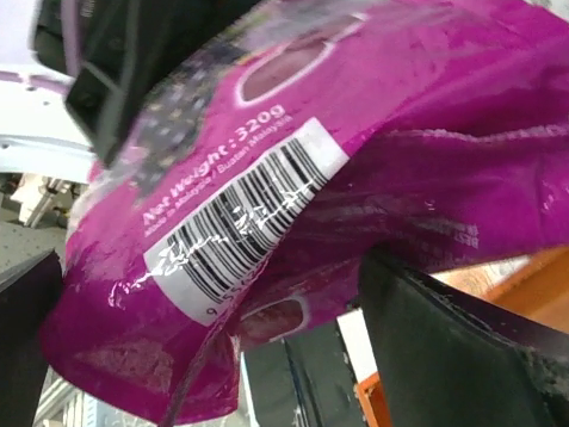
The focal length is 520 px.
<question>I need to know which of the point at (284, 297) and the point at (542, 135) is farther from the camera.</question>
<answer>Of the point at (284, 297) and the point at (542, 135), the one farther from the camera is the point at (284, 297).</answer>
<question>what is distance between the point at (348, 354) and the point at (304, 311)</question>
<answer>The Euclidean distance from the point at (348, 354) to the point at (304, 311) measures 12.6 inches.</answer>
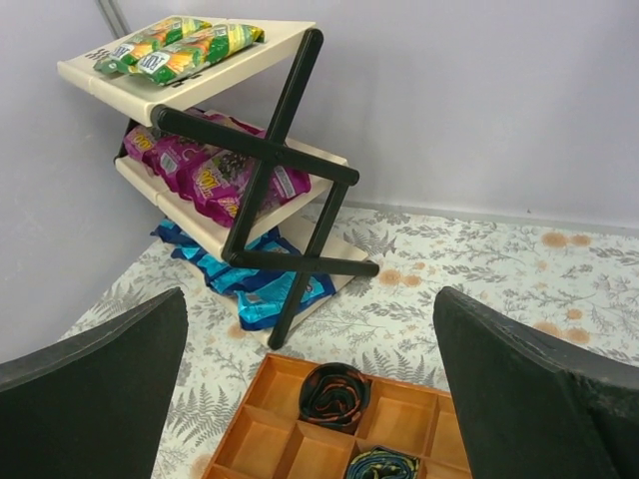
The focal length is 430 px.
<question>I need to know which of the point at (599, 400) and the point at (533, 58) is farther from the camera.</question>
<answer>Of the point at (599, 400) and the point at (533, 58), the one farther from the camera is the point at (533, 58).</answer>
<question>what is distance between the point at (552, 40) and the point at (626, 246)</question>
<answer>The Euclidean distance from the point at (552, 40) to the point at (626, 246) measures 13.9 inches.</answer>
